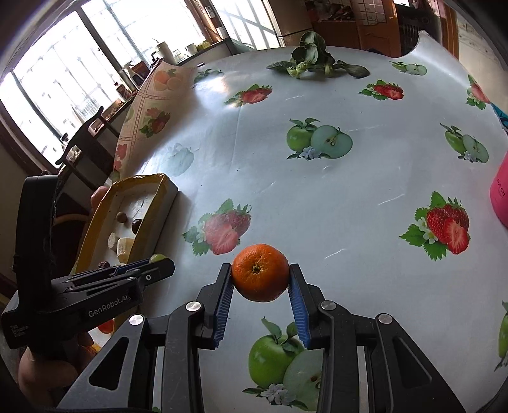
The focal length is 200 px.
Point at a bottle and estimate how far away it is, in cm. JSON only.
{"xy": [138, 81], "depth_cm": 91.4}
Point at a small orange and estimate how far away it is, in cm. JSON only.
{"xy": [260, 271], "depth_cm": 10.1}
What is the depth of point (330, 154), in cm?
22.7
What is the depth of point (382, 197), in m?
0.17
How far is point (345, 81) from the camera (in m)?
0.28
